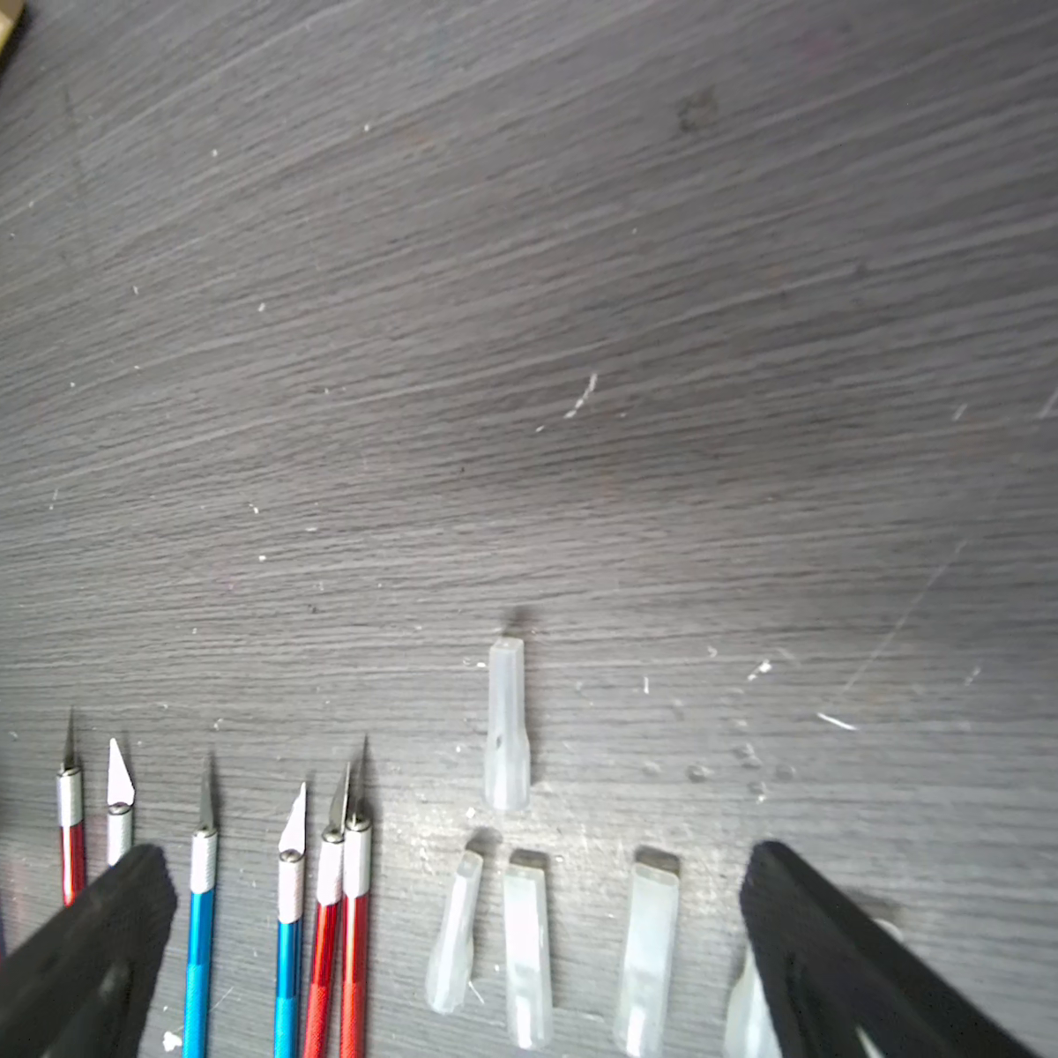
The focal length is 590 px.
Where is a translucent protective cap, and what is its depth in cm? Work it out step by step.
Pixel: (507, 703)
Endpoints: (507, 637), (507, 810)
Span in pixels = 810 − 637 = 173 px
Actual span ≈ 4.3 cm
Distance from the camera = focal length × actual span ÷ span in pixels = 590 × 4.3 ÷ 173 = 14.7 cm
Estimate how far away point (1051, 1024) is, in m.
0.12
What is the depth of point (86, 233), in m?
0.21
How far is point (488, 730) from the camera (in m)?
0.17
